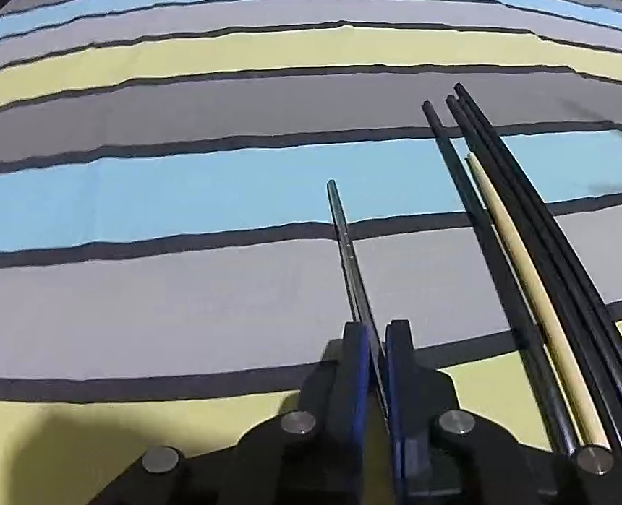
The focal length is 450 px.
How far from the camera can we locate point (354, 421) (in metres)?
0.084

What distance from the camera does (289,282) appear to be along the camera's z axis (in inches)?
5.69

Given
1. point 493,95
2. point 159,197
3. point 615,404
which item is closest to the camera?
point 615,404

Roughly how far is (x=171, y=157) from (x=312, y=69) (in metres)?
0.089

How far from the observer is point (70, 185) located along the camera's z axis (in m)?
0.166

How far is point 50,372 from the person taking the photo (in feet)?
0.400

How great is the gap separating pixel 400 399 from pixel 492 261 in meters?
0.081

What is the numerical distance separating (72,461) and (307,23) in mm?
253

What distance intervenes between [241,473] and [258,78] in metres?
0.188

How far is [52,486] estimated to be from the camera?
102 millimetres

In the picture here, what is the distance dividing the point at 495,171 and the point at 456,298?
6.6cm

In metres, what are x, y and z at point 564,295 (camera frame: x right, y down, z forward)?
(0.088, 0.017, 0.138)

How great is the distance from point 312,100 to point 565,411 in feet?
0.546

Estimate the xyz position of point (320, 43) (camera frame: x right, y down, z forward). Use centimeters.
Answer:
(0.3, -11.7, 23.1)

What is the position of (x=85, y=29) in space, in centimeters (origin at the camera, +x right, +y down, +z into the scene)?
(-15.9, -14.3, 24.5)

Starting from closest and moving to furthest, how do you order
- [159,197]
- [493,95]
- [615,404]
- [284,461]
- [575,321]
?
[284,461] → [615,404] → [575,321] → [159,197] → [493,95]

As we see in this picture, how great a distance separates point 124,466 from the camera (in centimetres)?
10.8

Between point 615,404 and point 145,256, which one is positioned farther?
point 145,256

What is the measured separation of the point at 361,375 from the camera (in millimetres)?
98

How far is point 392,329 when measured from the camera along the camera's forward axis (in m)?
0.114

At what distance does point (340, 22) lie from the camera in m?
0.247

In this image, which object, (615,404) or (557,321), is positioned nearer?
(615,404)
